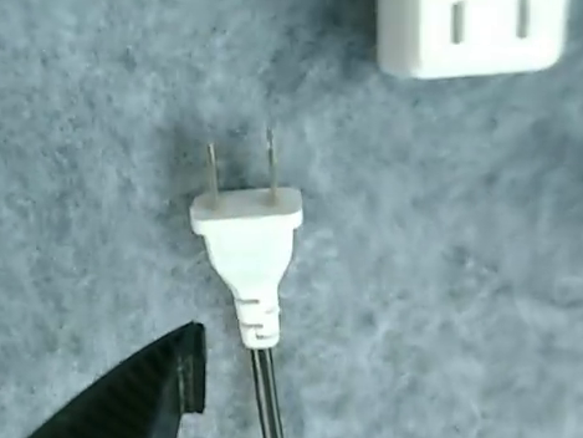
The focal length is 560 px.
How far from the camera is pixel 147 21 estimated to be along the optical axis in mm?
126

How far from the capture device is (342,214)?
0.152 meters

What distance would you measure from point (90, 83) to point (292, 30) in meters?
0.048

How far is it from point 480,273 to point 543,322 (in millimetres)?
31

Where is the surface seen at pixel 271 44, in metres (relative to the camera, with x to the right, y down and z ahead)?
(-0.005, -0.041, 0.134)

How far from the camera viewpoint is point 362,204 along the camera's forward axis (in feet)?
0.501

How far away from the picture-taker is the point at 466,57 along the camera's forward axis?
12.0 centimetres

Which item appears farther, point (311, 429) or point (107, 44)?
point (311, 429)

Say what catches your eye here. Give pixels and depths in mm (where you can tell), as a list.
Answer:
- socket (471, 8)
- plug (246, 225): 132 mm

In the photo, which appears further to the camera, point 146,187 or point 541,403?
point 541,403

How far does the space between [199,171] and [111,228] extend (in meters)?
0.026

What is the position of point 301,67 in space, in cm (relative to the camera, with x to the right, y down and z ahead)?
(0.2, -3.6, 13.7)

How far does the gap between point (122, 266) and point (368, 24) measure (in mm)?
85

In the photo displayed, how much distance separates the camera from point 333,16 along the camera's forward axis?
5.30 inches

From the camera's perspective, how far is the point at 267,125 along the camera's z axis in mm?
140

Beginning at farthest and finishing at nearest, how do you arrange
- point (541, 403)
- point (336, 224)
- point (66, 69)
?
point (541, 403)
point (336, 224)
point (66, 69)

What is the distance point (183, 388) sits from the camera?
113mm

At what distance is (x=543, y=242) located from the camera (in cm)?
17.0
